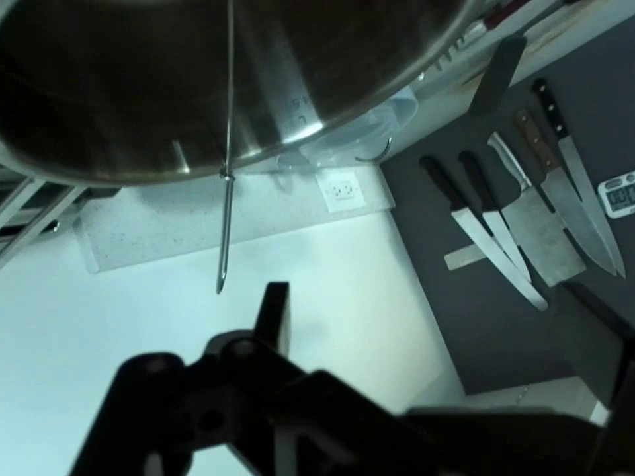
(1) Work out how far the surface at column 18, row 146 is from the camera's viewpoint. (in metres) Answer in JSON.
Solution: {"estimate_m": 0.169}
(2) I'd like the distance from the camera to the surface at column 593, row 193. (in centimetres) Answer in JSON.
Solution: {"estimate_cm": 78.3}
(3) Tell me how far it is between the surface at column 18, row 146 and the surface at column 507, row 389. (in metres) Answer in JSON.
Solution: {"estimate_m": 0.968}
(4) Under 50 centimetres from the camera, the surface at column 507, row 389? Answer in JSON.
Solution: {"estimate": false}
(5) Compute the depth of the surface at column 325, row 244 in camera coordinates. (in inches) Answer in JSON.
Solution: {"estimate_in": 33.9}
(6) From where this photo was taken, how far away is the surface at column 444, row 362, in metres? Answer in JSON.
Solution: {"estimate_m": 0.985}
